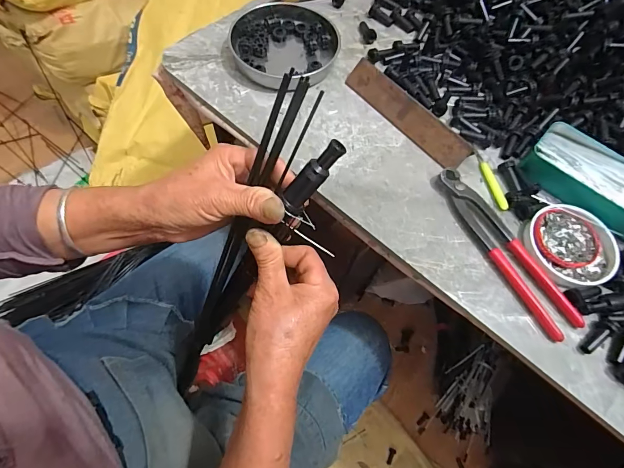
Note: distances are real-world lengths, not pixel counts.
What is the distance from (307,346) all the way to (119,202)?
182 mm

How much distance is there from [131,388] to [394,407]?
34.42 inches

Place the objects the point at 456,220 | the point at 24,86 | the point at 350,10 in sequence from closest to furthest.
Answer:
the point at 456,220 → the point at 350,10 → the point at 24,86

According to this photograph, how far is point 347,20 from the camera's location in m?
0.540

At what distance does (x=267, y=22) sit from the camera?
1.629 ft

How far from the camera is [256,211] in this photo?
271mm

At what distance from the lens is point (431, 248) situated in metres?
0.376

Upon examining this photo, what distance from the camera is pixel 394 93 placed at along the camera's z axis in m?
0.436

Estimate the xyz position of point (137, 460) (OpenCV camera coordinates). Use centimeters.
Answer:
(-15.0, 19.4, 30.7)

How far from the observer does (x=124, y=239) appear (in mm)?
300

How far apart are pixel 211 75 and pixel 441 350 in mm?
987

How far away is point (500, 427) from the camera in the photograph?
0.904m

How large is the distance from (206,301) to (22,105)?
4.981 feet

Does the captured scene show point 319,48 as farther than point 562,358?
Yes

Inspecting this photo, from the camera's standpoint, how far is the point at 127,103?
0.996m

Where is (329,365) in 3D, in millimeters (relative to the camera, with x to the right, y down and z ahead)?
(23, 178, 483)

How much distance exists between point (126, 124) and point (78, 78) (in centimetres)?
21.4

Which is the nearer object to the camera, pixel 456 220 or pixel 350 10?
pixel 456 220

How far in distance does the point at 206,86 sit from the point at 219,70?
0.033 metres

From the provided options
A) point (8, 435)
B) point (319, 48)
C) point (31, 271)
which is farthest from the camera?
point (319, 48)

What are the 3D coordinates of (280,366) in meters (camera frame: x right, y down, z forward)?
(-0.022, 0.094, 0.254)

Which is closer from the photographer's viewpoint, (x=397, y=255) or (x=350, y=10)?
(x=397, y=255)

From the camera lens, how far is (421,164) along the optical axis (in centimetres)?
42.4
